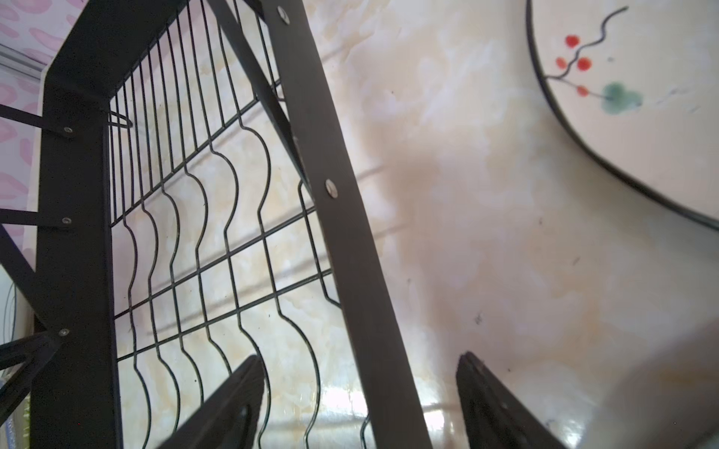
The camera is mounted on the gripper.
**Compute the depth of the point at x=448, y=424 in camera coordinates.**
Roughly 12.8 centimetres.

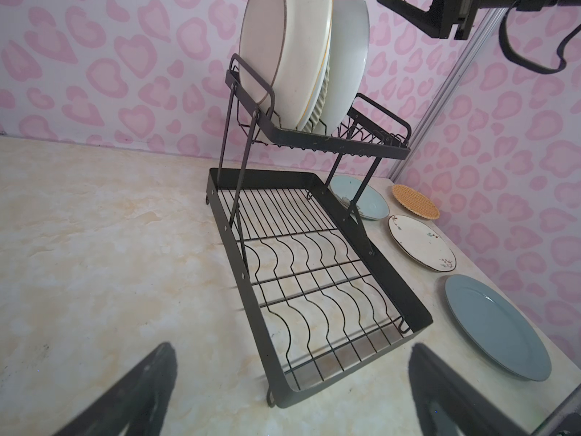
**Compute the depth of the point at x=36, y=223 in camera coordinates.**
Roughly 37.0 centimetres.

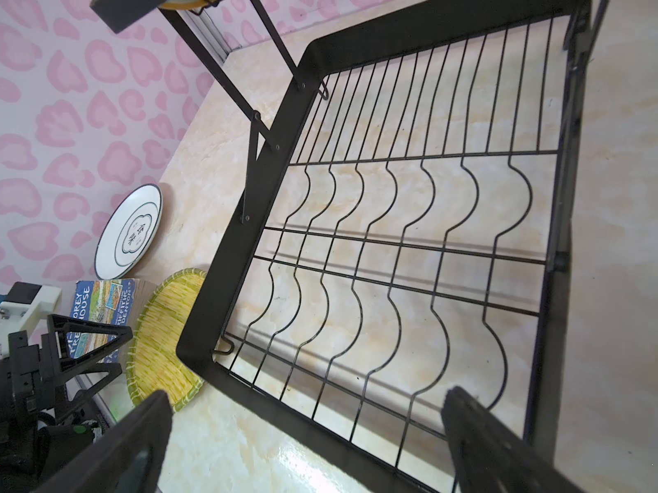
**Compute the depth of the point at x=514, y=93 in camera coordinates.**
Roughly 29.1 centimetres.

